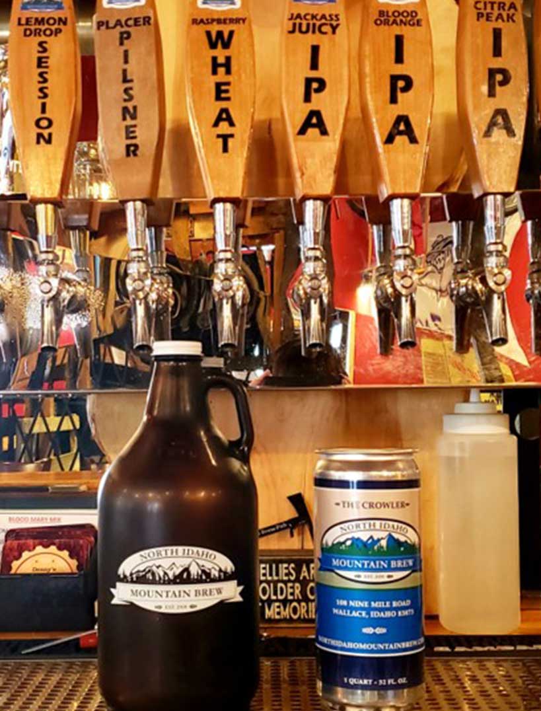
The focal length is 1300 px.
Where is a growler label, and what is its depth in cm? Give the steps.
Position in the image: (176, 580)
Edges: (117, 581), (234, 579)
Size in the image = sqrt((234 - 117)^2 + (581 - 579)^2) = 117 px
Physical size ≈ 9.8 cm
Depth = focal length * physical size / size in the image = 1300 * 9.8 / 117 = 108.9 cm
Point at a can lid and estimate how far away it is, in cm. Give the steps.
Position in the image: (366, 454)
Edges: (316, 452), (414, 454)
Size in the image = sqrt((414 - 316)^2 + (454 - 452)^2) = 98 px
Physical size ≈ 8.4 cm
Depth = focal length * physical size / size in the image = 1300 * 8.4 / 98 = 111.4 cm
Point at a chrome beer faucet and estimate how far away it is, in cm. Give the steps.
Position in the image: (313, 277)
Edges: (313, 349), (314, 199)
Size in the image = sqrt((314 - 313)^2 + (349 - 199)^2) = 150 px
Physical size ≈ 13.2 cm
Depth = focal length * physical size / size in the image = 1300 * 13.2 / 150 = 114.4 cm
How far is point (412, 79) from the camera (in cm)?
117.2
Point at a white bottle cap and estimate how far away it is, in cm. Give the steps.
Position in the image: (476, 418)
Edges: (444, 417), (508, 419)
Size in the image = sqrt((508 - 444)^2 + (419 - 417)^2) = 64 px
Physical size ≈ 6.5 cm
Depth = focal length * physical size / size in the image = 1300 * 6.5 / 64 = 132.0 cm
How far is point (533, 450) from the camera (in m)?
1.352
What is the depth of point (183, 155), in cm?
133.9
